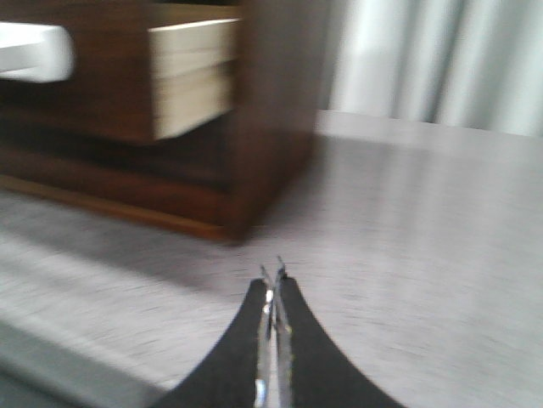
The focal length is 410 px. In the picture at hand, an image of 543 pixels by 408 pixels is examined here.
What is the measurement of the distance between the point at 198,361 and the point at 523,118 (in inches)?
25.53

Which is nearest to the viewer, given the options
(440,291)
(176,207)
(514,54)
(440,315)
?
(440,315)

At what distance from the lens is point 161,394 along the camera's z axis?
8.91 inches

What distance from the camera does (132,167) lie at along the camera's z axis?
1.150ft

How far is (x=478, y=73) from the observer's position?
0.661m

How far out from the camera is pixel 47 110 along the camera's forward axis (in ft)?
0.842

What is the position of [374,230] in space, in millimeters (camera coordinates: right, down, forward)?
(91, 33, 380)

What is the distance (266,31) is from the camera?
305 millimetres

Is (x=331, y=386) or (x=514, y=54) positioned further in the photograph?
(x=514, y=54)

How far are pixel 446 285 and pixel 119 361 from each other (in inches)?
9.03

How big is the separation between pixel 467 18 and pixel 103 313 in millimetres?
641

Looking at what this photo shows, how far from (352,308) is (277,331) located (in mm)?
200

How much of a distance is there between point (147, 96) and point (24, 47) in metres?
0.075

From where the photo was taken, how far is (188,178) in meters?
0.333

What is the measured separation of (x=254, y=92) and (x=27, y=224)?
0.776 feet

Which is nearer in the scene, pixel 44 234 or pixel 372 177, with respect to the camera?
pixel 44 234

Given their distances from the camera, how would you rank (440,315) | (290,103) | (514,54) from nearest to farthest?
(440,315) → (290,103) → (514,54)

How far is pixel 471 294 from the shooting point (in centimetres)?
30.2

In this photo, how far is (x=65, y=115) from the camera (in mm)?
253

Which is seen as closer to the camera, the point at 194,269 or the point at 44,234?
the point at 194,269

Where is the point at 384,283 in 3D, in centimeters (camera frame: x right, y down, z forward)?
(8.2, 6.6, 31.0)

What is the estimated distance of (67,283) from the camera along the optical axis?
0.993ft

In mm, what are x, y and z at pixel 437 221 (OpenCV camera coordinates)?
(156, 25, 401)
